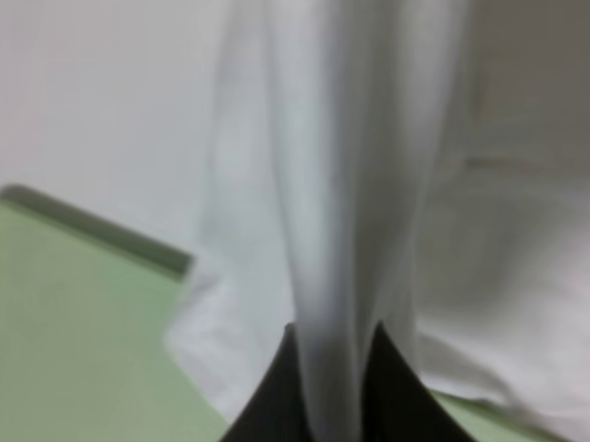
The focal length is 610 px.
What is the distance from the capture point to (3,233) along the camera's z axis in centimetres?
36.9

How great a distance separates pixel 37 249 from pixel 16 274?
2.7cm

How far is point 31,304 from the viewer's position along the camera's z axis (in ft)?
1.220

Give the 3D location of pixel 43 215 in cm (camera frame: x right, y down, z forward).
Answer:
(-14.1, -0.3, 35.0)

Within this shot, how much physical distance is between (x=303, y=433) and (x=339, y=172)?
0.392ft

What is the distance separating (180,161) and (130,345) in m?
0.110

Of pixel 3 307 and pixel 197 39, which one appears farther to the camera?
pixel 3 307

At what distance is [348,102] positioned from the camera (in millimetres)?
191

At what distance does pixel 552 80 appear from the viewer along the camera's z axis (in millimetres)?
204

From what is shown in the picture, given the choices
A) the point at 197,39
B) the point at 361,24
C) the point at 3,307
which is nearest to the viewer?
the point at 361,24

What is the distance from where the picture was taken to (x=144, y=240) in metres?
0.319

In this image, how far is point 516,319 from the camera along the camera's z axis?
23.2 centimetres

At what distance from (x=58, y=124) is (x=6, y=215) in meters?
0.071

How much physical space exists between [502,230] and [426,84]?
0.221 feet

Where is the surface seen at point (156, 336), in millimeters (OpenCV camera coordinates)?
(-74, 61, 329)

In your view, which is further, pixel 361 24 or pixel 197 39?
pixel 197 39

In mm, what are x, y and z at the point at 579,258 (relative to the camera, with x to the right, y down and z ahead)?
(101, 13, 216)

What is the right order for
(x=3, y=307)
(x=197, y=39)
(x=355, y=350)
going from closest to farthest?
(x=355, y=350) < (x=197, y=39) < (x=3, y=307)

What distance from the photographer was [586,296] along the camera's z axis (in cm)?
21.8

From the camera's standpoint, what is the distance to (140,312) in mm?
331

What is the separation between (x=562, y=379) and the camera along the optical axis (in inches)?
8.98

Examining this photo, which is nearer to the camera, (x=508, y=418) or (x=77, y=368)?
(x=508, y=418)

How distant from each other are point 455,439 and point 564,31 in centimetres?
16.2
